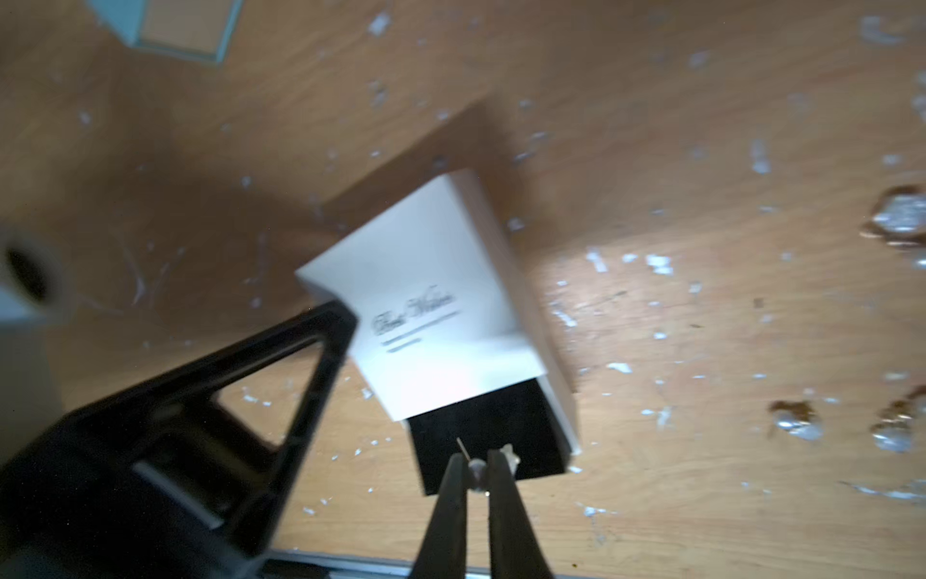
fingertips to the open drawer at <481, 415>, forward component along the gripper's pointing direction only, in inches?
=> 1.6
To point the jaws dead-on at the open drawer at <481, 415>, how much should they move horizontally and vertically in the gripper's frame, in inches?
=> 0.1 to the right and 0.8 down
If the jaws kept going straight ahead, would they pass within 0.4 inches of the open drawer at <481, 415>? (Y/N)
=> N
